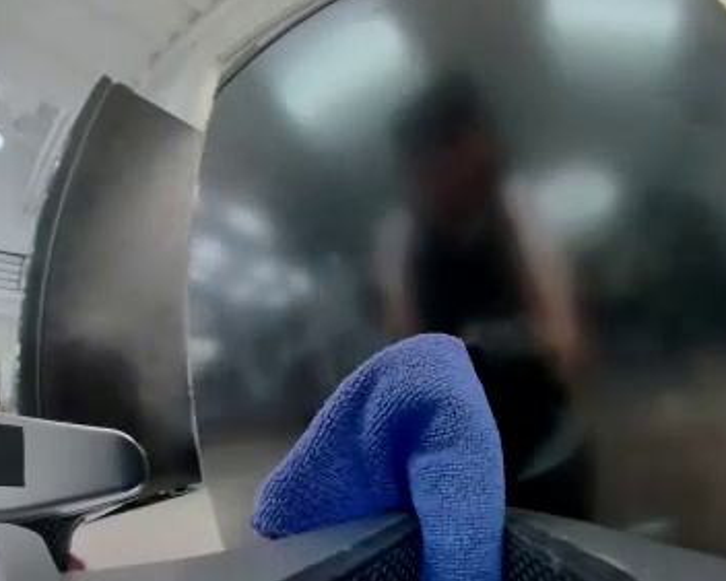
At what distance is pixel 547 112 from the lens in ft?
0.412

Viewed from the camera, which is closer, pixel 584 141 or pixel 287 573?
pixel 287 573

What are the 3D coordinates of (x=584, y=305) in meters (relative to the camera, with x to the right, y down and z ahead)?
(0.087, 0.003, 0.103)

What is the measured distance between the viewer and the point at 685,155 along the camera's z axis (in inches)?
3.30

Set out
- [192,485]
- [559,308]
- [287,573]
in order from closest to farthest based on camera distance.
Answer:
[287,573]
[559,308]
[192,485]

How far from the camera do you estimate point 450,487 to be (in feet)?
0.235

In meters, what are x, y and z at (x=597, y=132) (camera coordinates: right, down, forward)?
(0.097, -0.077, 0.110)

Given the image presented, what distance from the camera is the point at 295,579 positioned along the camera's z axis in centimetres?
5.5

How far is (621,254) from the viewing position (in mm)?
97

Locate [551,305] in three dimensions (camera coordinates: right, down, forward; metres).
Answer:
(0.076, 0.004, 0.112)

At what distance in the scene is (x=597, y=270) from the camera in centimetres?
10.2

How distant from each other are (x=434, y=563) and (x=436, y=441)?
3.6cm

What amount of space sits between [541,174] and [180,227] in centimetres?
99.2

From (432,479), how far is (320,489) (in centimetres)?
4.0

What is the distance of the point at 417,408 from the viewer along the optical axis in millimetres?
86

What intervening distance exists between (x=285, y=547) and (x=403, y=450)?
44 millimetres

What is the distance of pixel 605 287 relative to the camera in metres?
0.099

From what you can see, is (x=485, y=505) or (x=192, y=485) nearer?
(x=485, y=505)

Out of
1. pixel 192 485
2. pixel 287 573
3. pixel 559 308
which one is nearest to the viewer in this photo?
pixel 287 573

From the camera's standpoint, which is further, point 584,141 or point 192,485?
point 192,485

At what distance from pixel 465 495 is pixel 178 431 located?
87.6cm

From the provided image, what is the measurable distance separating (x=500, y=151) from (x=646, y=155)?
0.067 m

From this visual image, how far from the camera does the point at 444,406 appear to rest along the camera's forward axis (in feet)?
0.275
